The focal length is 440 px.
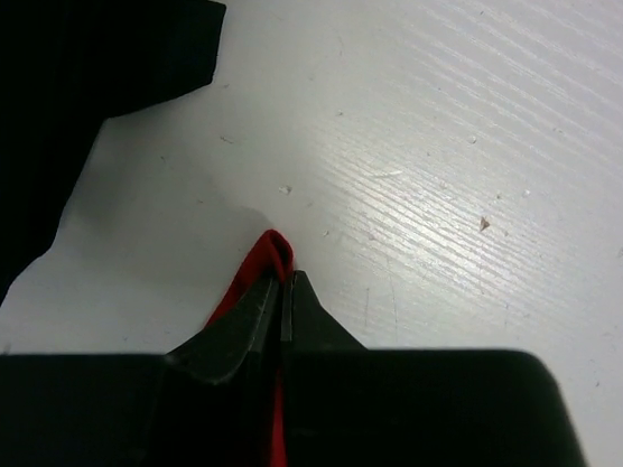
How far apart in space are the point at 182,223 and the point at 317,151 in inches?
1.98

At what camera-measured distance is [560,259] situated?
0.15 m

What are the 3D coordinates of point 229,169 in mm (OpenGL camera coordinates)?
(-27, 21, -140)

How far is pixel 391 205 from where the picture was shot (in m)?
0.15

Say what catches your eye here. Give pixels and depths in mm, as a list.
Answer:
- black t-shirt (39,92): 101 mm

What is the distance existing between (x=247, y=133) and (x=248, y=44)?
2.7cm

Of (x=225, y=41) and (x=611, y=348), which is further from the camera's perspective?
(x=611, y=348)

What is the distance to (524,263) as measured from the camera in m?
0.15

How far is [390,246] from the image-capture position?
0.490 ft

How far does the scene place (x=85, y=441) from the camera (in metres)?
0.03

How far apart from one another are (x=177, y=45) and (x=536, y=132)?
11.4 centimetres

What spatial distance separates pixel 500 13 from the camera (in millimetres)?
134

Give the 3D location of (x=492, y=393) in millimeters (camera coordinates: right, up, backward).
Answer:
(13, -12, -32)

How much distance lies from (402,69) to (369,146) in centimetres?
2.5

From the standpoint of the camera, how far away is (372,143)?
0.462 ft

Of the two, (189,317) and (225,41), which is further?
(189,317)

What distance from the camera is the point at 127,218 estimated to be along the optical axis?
14.2cm
